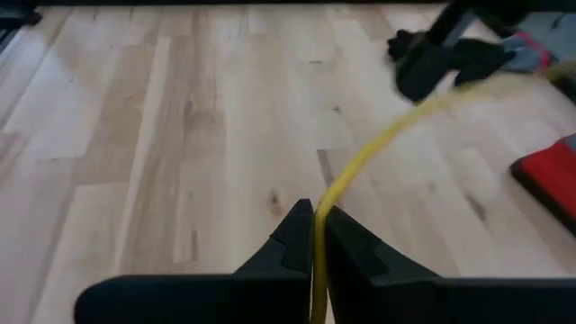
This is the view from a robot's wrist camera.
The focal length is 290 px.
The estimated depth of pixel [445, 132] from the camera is 33.0 cm.
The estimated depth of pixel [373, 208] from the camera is 26.3 cm.
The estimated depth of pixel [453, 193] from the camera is 28.0 cm.
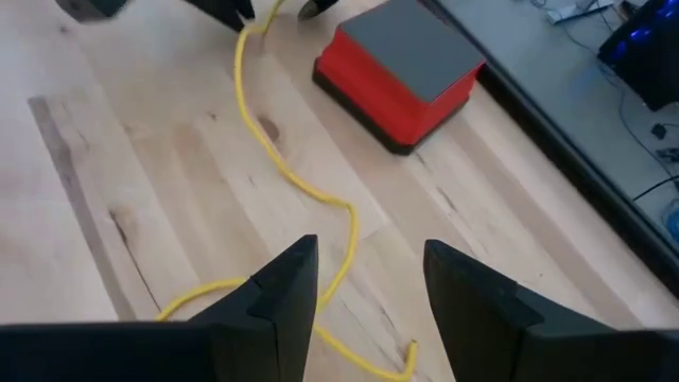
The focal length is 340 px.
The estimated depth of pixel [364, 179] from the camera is 26.6 cm.
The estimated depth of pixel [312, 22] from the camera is 33.5 cm.
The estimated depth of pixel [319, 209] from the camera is 24.5 cm.
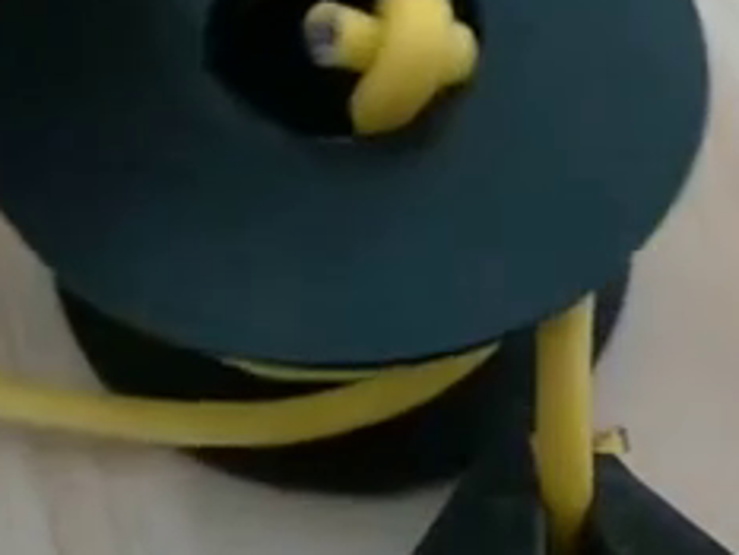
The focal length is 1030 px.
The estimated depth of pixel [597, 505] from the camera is 8.8 cm.
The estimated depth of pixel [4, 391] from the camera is 10.7 cm.
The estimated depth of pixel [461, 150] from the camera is 9.1 cm.
